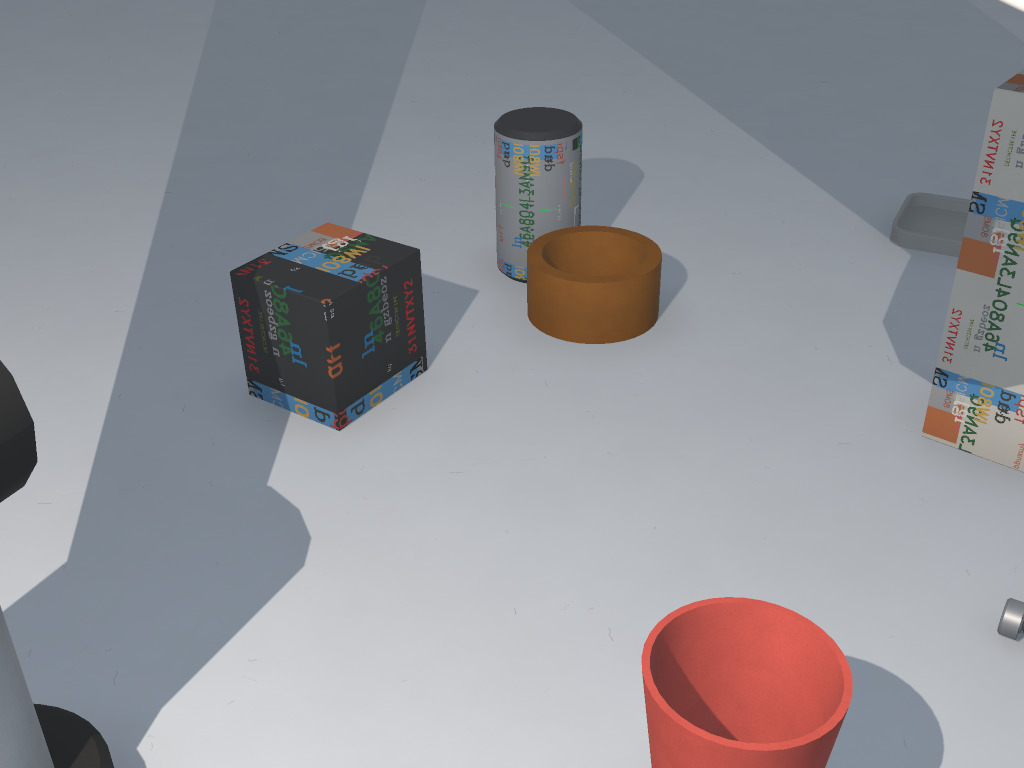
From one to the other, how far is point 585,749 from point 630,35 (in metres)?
1.190

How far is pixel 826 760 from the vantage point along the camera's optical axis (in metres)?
0.404

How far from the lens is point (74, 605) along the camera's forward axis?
58.2 centimetres

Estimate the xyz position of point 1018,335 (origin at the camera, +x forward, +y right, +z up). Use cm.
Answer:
(63.3, 28.2, 2.7)

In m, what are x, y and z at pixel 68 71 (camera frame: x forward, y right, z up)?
(1.400, -0.546, 0.385)

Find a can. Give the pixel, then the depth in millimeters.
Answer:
[534,180], 837 millimeters

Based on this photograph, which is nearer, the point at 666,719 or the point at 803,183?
the point at 666,719

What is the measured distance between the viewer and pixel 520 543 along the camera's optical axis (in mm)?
619

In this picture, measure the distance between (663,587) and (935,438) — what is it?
222mm

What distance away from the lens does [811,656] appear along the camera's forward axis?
42.8 centimetres

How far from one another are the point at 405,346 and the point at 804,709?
1.276ft

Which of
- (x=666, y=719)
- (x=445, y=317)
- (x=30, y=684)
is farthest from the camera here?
(x=445, y=317)

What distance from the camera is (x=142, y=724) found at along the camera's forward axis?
51.4 cm

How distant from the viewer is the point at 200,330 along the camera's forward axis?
2.721ft

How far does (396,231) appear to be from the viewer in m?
0.975

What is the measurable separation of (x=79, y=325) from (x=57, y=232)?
18.5 centimetres

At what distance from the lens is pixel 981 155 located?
60.5 centimetres
